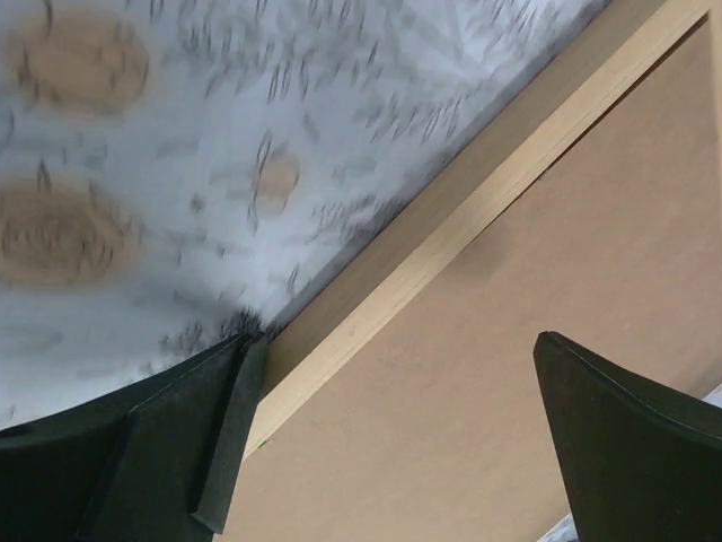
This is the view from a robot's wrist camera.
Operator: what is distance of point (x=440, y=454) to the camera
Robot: about 24cm
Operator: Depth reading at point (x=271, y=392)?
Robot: about 15cm
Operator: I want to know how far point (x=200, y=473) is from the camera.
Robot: about 11cm
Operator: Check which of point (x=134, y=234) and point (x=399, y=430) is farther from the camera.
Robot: point (x=399, y=430)
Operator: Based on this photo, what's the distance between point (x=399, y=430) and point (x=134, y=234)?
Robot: about 14cm
